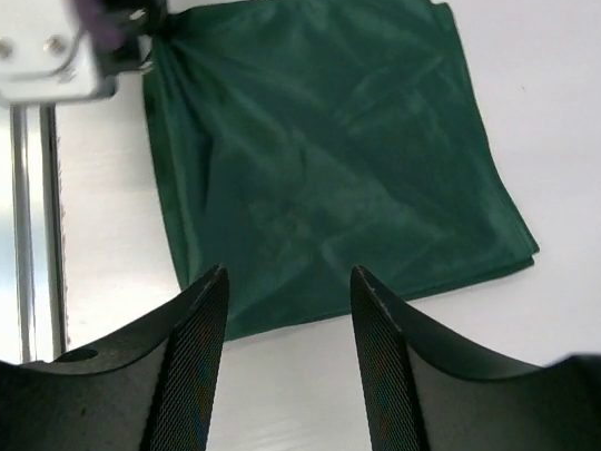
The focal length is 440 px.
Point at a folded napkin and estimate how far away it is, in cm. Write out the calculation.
Location: (326, 147)
Edge pixels: (157, 186), (478, 114)
Size in pixels = sqrt((478 - 157)^2 + (186 - 114)^2) = 329 px
True size: about 24.6 cm
Distance = focal length * true size / size in pixels = 440 * 24.6 / 329 = 32.9 cm
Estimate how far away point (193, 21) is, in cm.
32.1
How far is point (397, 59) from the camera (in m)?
0.339
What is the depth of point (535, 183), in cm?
33.1
